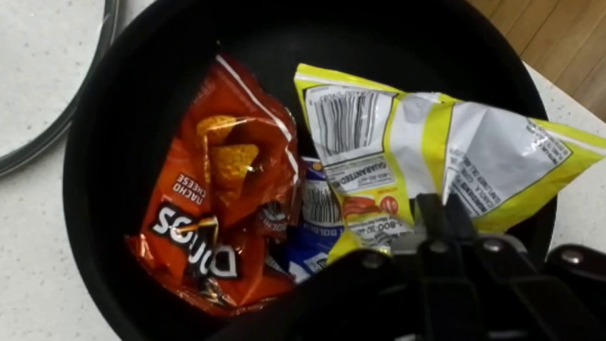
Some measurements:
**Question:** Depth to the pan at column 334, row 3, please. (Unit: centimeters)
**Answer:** I'd say 28.7 cm.

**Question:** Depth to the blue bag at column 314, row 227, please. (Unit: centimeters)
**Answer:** I'd say 29.4 cm.

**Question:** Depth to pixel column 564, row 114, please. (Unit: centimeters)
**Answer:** I'd say 31.4 cm.

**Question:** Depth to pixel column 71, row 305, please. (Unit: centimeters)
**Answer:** I'd say 35.9 cm.

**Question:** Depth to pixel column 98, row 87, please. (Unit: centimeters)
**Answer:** I'd say 26.1 cm.

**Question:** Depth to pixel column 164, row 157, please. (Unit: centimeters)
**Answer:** I'd say 32.0 cm.

